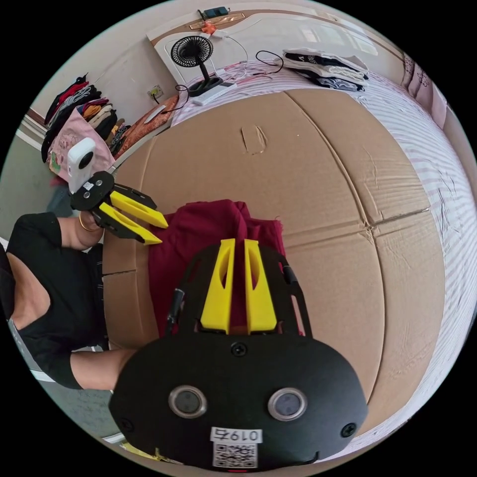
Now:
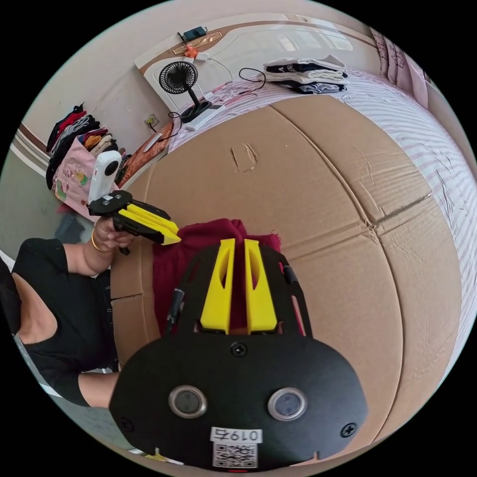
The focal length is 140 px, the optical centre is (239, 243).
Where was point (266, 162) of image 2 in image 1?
[276, 148]
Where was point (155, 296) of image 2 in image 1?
[151, 272]
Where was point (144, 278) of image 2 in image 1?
[138, 253]
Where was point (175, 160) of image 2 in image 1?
[178, 135]
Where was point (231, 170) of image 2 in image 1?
[239, 150]
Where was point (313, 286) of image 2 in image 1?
[309, 275]
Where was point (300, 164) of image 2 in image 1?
[309, 155]
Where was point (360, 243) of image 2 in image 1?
[357, 241]
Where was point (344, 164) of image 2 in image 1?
[352, 163]
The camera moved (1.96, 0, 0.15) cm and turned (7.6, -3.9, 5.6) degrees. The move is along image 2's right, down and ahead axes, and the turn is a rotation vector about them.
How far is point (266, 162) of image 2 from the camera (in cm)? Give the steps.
Match in image 1: (276, 148)
Lens distortion: too large to triangulate
Depth ≈ 27.6 cm
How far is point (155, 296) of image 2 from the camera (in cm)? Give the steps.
Match in image 1: (151, 272)
Lens distortion: too large to triangulate
Depth ≈ 25.4 cm
